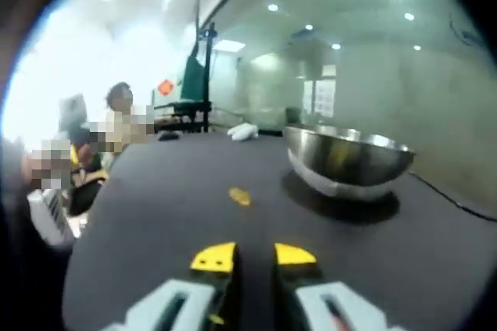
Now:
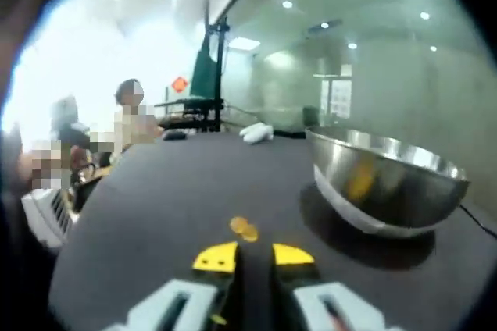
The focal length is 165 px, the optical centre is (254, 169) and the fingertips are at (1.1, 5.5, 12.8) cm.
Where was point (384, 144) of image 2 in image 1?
[347, 133]
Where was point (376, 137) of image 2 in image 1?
[340, 129]
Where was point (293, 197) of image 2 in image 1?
[277, 184]
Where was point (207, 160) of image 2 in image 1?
[202, 156]
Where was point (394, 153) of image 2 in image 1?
[355, 139]
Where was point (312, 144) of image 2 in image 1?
[286, 134]
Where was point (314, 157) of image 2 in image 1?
[287, 144]
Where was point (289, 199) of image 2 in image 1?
[274, 186]
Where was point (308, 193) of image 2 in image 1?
[289, 178]
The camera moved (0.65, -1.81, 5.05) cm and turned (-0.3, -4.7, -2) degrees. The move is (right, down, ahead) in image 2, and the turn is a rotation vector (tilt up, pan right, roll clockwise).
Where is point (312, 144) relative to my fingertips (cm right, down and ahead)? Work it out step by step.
In image 1: (286, 134)
Lens distortion: too large to triangulate
Depth ≈ 13.3 cm
Right of the camera ≈ 4.9 cm
Down from the camera ≈ -2.2 cm
From the fingertips = (right, down, depth) − fingertips = (4.9, -2.2, 13.3) − (1.1, 5.5, 12.8) = (3.8, -7.7, 0.5) cm
If I closed now, would that point be between the fingertips? no
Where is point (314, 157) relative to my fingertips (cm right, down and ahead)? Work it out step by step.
In image 1: (287, 144)
Lens distortion: small
With the camera's turn undone = (287, 144) rotated by (0.3, 4.7, 2) degrees = (302, 144)
Disparity in y = 144 − 157 = -13 px
Pixels from centre = 144 − 169 = -25 px
Depth = (focal length × move down − pixels from centre × move ahead) ÷ disparity = (165 × (-1.81) − (-25) × 5.05) ÷ (-13) = (-298.65 − (-126.25)) ÷ (-13) = -172.4 ÷ (-13) = 13.3 cm
Right of the camera ≈ 5.1 cm
Down from the camera ≈ -1.0 cm
From the fingertips = (right, down, depth) − fingertips = (5.1, -1.0, 13.3) − (1.1, 5.5, 12.8) = (4.0, -6.5, 0.5) cm
If I closed now, would that point be between the fingertips? no
